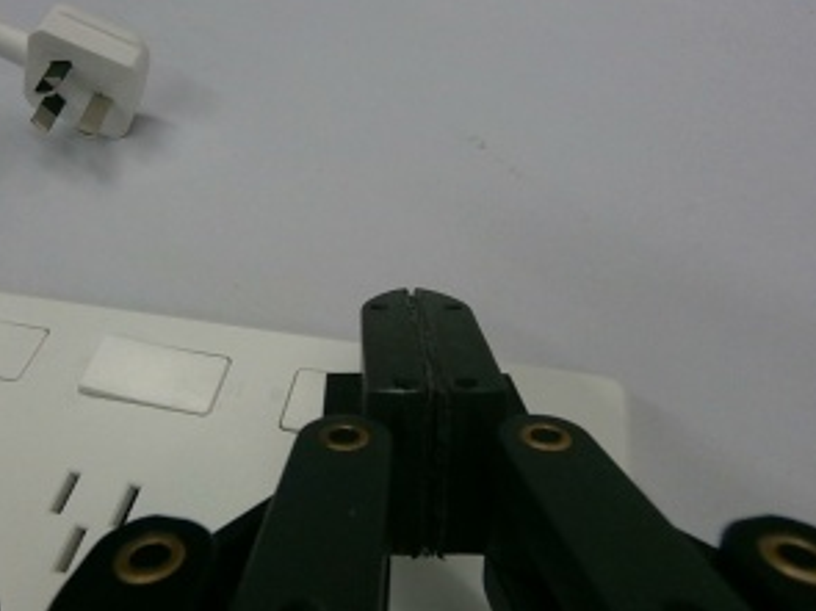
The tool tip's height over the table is 3.4 centimeters.
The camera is 12.6 centimeters above the table.
